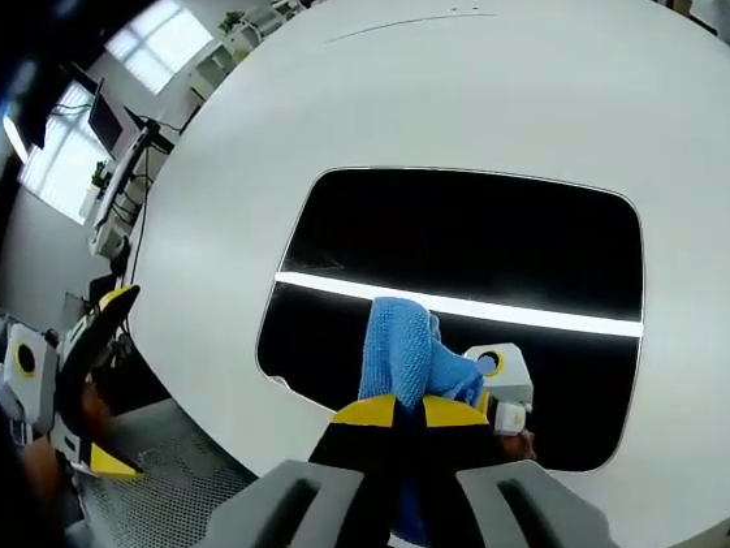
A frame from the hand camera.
What's the depth to the point at [359, 310] in m? Tell me briefly. 0.158 m from the camera.
Depth to the point at [275, 199], please. [m] Tell me briefly. Estimated at 0.237 m.
does the point at [289, 423] sit closer to the lens than the point at [385, 100] does Yes
If I'm looking through this camera, how far away is the point at [164, 250] in m? Tell me briefly. Estimated at 0.331 m.
From where this photo was taken, how far away is the point at [392, 96] in m? Tell me briefly. About 0.226 m from the camera.
Let me know the depth of the point at [570, 138]. [m] Tell me briefly. It's roughly 0.138 m from the lens.
Find the distance between the point at [392, 96] and the point at [359, 310]. [m] Tell me briefly. I'd say 0.207 m.
